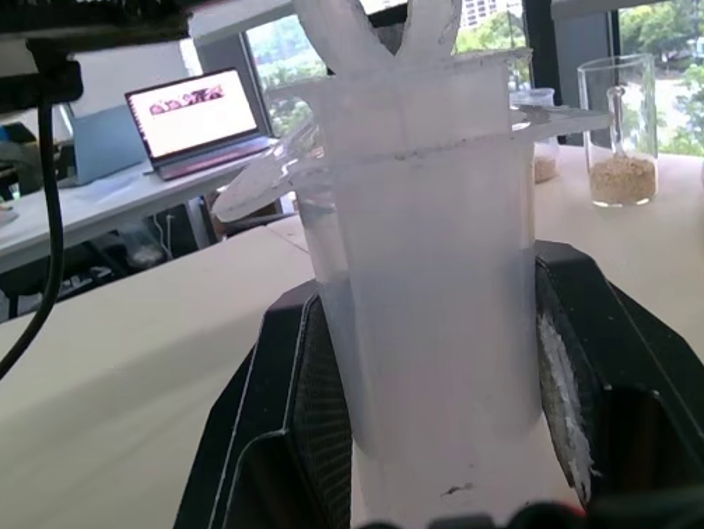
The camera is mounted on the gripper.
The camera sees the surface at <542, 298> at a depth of 7.8 centimeters.
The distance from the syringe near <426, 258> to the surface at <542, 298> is 2.0 centimeters.
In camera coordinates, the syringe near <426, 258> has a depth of 7.1 centimeters.
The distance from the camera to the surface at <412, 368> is 7.7 centimeters.
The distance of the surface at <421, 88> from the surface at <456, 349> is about 3.5 centimeters.
